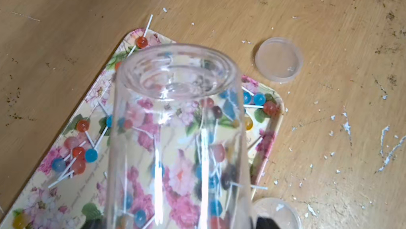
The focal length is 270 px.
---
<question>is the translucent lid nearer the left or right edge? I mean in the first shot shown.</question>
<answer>right</answer>
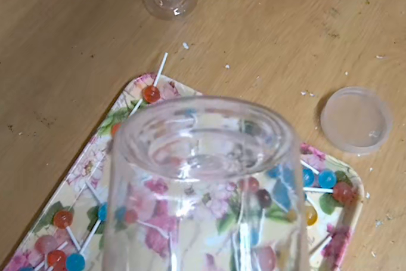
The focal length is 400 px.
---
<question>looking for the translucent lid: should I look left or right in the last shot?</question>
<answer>right</answer>
